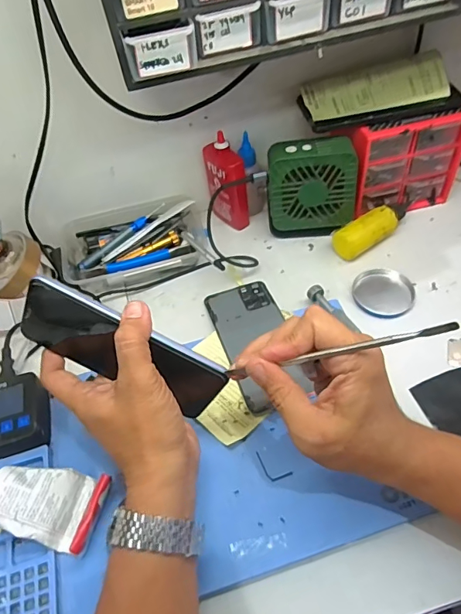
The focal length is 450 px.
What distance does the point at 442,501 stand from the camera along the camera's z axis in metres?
0.305

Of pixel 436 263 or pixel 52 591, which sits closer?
pixel 52 591

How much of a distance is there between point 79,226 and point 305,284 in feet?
0.947

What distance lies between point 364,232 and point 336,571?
0.339 metres

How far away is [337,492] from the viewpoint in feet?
1.209

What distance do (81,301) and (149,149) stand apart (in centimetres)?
27.3

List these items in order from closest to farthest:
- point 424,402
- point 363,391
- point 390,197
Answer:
point 363,391
point 424,402
point 390,197

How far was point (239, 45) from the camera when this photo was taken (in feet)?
1.179

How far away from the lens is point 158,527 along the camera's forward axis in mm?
299

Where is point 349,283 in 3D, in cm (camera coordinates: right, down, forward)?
(13.3, -2.7, 51.0)

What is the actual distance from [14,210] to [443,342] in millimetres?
489

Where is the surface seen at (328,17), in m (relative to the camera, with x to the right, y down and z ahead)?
(0.078, -0.230, 0.361)

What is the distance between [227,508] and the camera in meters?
0.368

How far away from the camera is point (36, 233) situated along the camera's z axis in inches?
21.86

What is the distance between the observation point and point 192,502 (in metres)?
0.327

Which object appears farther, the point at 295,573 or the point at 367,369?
the point at 295,573

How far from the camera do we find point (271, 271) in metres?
0.534

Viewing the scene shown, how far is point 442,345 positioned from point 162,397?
29.4cm

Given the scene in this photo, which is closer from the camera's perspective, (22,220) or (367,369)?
(367,369)

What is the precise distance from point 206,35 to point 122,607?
15.72 inches

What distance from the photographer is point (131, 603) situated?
0.276 metres

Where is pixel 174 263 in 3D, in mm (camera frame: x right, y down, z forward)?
(-66, -51, 534)

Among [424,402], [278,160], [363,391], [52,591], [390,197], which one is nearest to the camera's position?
[363,391]
